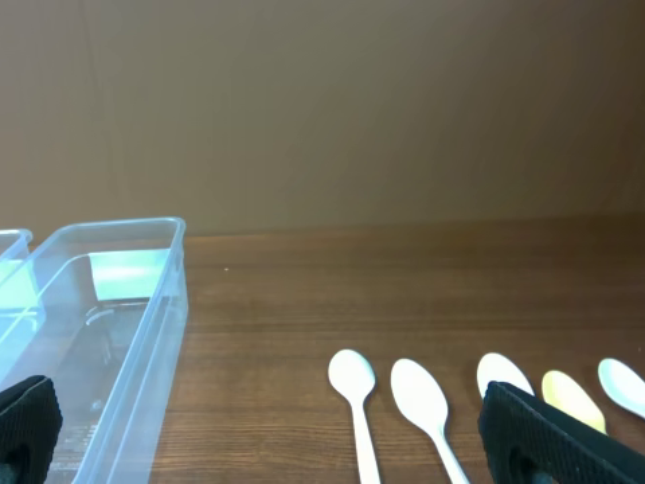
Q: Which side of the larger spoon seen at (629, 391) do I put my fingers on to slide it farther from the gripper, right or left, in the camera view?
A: left
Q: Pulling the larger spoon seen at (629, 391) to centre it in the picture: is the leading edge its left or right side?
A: left
